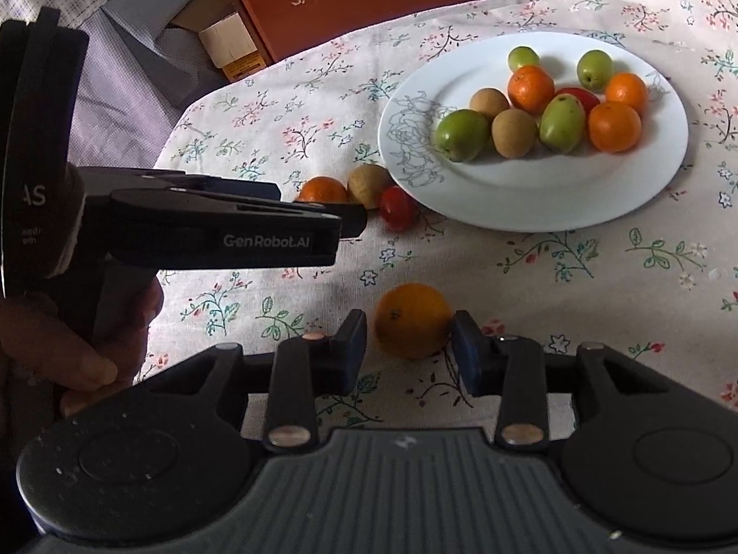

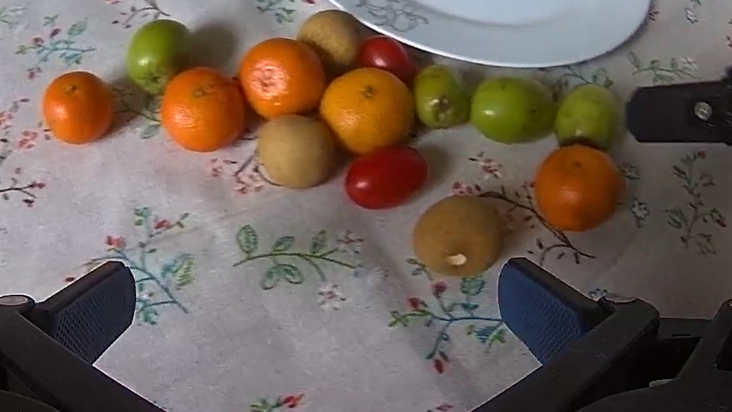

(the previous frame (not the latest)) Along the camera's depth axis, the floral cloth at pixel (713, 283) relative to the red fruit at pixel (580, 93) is closer.
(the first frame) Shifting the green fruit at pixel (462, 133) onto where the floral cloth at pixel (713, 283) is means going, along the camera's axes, 11.7 cm right, 8.0 cm down and 7.2 cm back.
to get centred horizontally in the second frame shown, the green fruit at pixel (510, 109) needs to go left.
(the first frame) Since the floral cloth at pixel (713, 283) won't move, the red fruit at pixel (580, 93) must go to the right in the image to meet it.
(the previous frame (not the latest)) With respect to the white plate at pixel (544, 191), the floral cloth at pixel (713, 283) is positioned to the right in the frame.
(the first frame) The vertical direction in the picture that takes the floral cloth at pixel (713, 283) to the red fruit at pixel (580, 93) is up.
